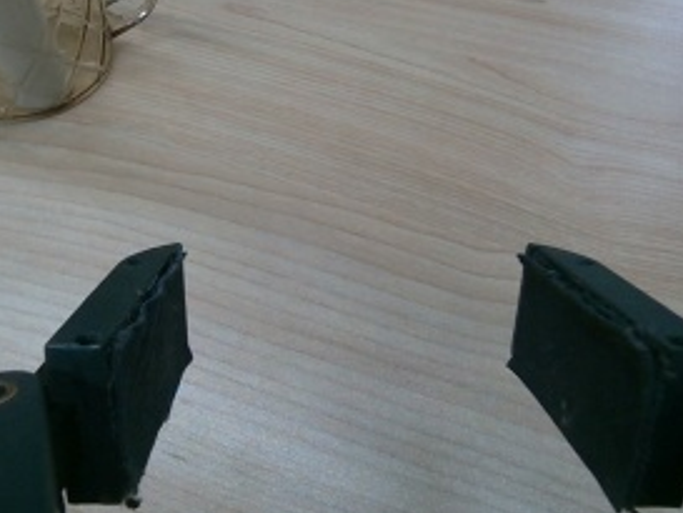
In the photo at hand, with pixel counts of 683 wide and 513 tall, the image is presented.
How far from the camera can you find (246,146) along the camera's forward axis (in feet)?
0.659

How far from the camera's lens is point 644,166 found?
0.206m

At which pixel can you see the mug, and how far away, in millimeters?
[11, 21], 177 millimeters

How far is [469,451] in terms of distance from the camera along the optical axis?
14.5cm

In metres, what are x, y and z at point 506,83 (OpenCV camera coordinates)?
(0.068, -0.071, 0.228)

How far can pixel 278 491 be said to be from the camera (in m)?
0.136

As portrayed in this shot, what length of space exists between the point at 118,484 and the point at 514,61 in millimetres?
227

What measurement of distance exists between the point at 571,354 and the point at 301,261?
102 mm

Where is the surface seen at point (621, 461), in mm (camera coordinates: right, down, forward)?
(37, 28, 76)

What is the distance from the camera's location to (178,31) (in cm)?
23.8

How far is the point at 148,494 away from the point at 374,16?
21.6 cm

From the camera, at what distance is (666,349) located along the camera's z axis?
69 mm

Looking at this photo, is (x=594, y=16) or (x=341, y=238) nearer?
(x=341, y=238)

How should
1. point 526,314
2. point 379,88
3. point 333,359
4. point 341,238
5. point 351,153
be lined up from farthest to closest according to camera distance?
point 379,88, point 351,153, point 341,238, point 333,359, point 526,314

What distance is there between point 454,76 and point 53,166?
0.532 feet

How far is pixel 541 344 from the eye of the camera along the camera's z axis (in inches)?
3.72

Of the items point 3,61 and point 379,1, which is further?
point 379,1

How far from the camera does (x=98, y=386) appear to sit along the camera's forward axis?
2.55 inches
